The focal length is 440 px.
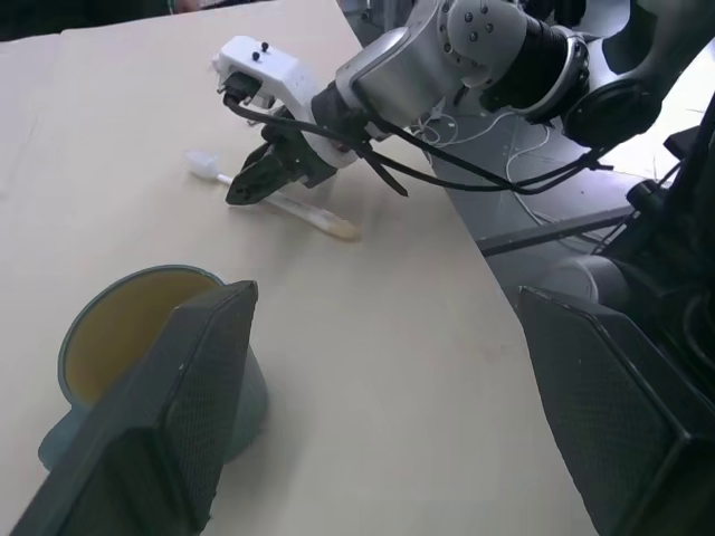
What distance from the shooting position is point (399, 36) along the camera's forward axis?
0.30m

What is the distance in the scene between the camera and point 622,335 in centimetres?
7.0

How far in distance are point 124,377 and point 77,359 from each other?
0.579 ft

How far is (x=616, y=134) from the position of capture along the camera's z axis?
326mm

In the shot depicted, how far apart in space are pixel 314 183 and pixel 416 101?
0.370 feet

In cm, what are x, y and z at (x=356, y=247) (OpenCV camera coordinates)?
(0.0, -1.9, 36.5)

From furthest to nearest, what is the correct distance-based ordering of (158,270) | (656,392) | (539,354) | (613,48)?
(613,48) > (158,270) > (539,354) > (656,392)

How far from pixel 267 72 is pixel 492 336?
0.25 meters

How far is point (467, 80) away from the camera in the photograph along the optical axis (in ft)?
1.02

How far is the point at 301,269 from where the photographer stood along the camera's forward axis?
35.6 centimetres

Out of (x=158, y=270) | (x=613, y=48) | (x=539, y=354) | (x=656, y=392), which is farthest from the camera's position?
(x=613, y=48)

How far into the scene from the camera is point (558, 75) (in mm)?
310

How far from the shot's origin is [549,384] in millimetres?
88

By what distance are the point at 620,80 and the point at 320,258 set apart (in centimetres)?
25.3

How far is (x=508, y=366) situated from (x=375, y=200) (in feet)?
0.61

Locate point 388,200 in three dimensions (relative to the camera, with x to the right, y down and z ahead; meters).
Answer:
(0.028, -0.062, 0.395)

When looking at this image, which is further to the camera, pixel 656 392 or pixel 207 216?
pixel 207 216

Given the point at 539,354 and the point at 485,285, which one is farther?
the point at 485,285

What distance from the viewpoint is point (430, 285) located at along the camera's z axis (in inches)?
13.21

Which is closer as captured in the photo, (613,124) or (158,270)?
(158,270)

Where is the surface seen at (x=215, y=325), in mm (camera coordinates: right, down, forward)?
(-24, 9, 75)

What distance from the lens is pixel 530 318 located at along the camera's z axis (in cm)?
9.8

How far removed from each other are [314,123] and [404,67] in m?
0.08
